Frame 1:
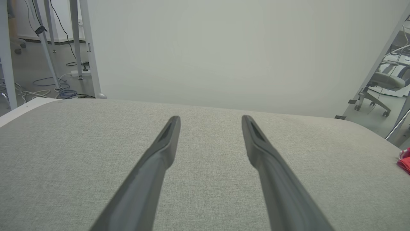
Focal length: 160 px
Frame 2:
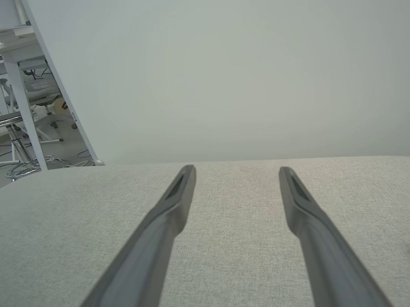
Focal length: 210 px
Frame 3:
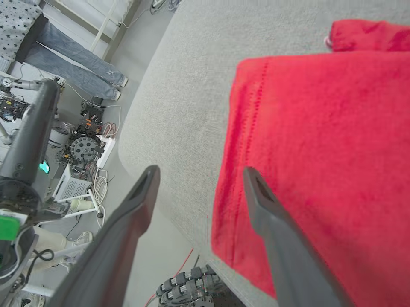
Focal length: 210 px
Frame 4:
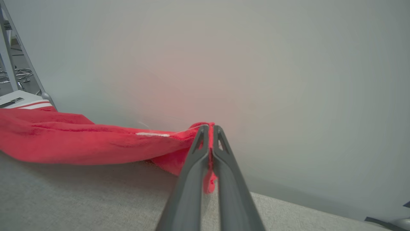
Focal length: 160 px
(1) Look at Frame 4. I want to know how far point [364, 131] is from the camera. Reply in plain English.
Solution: Point [364, 131] lies at roughly 10.5 in from the camera.
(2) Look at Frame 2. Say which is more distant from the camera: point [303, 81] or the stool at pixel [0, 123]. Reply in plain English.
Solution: Looking at point [303, 81] and the stool at pixel [0, 123], the one further back is the stool at pixel [0, 123].
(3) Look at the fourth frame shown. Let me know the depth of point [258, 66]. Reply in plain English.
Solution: Point [258, 66] sits 10.9 in from the camera.
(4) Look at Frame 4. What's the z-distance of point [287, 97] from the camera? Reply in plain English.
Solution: Point [287, 97] sits 11.2 in from the camera.
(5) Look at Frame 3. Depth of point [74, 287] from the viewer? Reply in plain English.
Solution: The distance from the camera to point [74, 287] comes out to 2.0 in.
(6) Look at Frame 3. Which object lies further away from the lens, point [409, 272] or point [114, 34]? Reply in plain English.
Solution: Between point [114, 34] and point [409, 272], the one that lies farther from the camera is point [114, 34].
